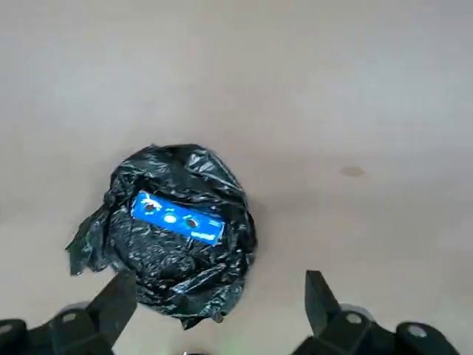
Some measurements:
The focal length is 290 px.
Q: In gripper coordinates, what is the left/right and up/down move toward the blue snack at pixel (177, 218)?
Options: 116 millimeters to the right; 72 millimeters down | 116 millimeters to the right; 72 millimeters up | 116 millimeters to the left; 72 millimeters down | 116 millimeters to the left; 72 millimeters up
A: 116 millimeters to the left; 72 millimeters down
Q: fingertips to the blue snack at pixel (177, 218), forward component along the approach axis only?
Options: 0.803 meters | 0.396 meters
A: 0.396 meters
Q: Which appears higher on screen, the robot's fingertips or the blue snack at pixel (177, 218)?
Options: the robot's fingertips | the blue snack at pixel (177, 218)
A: the blue snack at pixel (177, 218)
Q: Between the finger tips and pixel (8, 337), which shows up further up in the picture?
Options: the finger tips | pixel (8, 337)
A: the finger tips
